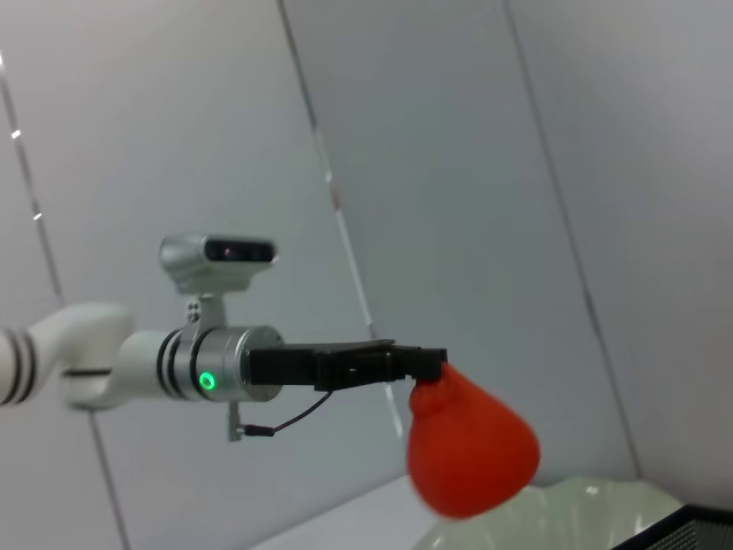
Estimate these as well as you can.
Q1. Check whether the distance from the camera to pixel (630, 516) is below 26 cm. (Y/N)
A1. N

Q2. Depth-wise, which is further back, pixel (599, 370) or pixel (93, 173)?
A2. pixel (93, 173)

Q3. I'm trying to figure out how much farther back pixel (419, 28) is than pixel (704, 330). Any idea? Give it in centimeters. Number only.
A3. 20.6

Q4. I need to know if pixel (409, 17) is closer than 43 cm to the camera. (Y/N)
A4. N

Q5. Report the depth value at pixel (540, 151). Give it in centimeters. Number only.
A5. 72.1

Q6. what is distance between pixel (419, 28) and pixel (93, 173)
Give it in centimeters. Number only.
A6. 44.2

